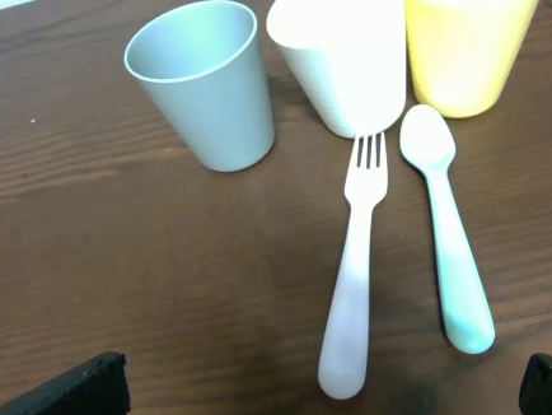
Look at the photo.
remaining fingertip advance to the fork near (345, 348), in cm? Return JSON. -> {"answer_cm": 7.8}
Wrist camera view: which way, up or down, to aim the gripper at the yellow cup near (463, 32)? Return JSON. -> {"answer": "up"}
What advance is still needed to bring the fingertips level with the yellow cup near (463, 32), in cm? Return JSON. -> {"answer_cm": 17.1}
Does the end effector need a leftward or rightward shift to align with the fork near (345, 348)? Return JSON. -> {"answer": "right"}
Please report the left/right offset of the yellow cup near (463, 32) from the gripper. Answer in cm. Return JSON. Positive means left. -> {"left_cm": -7.7}
